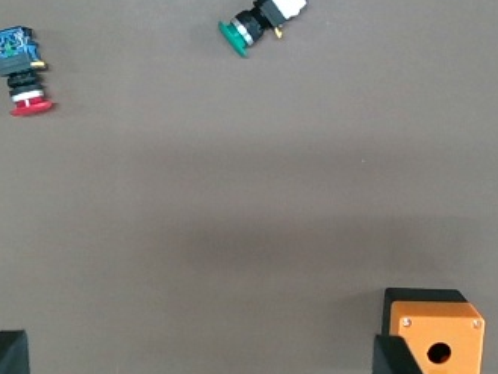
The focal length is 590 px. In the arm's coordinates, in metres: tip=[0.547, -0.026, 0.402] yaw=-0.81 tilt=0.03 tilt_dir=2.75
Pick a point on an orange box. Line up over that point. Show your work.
Orange box: at (441, 327)
Where the gripper would land: (240, 142)
Gap right in the picture ≈ 0.181 m
Gap up in the picture ≈ -0.164 m
Picture right, in the arm's axes = (cos(yaw), sin(yaw)) = (cos(-0.81), sin(-0.81)) = (0.689, -0.724)
Picture up, in the arm's axes = (-sin(yaw), cos(yaw)) = (0.724, 0.689)
Move = gap right · picture right + gap up · picture up = 0.181 · (0.689, -0.724) + (-0.164) · (0.724, 0.689) = (0.006, -0.244) m
Target = tip + move = (0.547, -0.026) + (0.006, -0.244) = (0.553, -0.270) m
Distance to move = √(0.006² + (-0.244)²) = 0.244 m
Lined up before moving (within 0.02 m)? 0.244 ≥ 0.02, so no
